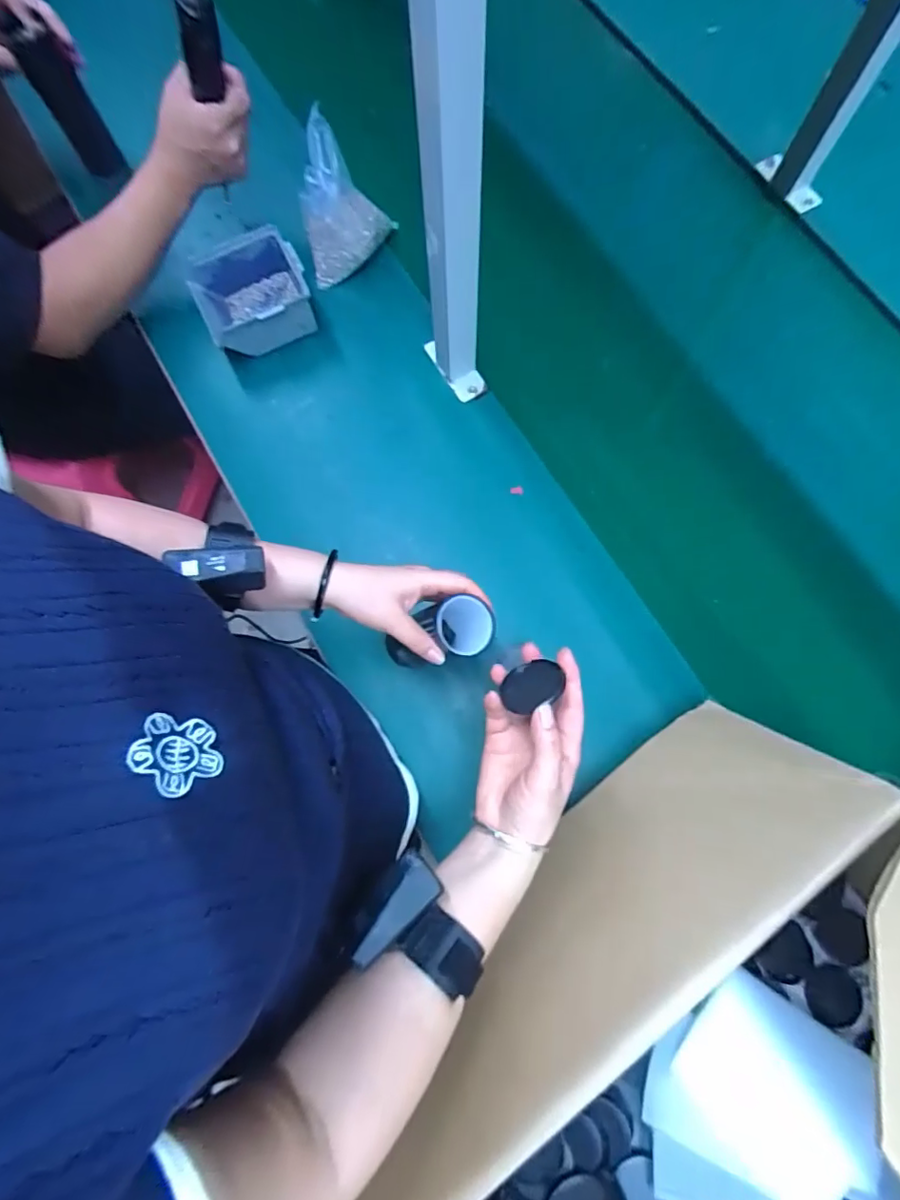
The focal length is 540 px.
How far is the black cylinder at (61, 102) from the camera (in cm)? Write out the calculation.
Edge pixels: (15, 26), (117, 177)
True size: about 24.3 cm
Apparent size = sqrt((117 - 15)^2 + (177 - 26)^2) = 182 px
Distance = focal length * true size / apparent size = 540 * 24.3 / 182 = 72.1 cm
